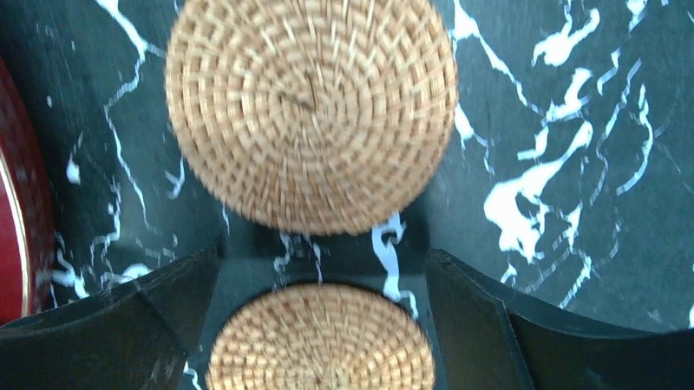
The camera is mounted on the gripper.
Operator: Distance from the end of the fingers to the woven coaster at (323,351), please. In millimeters, please.
Robot: 50 mm
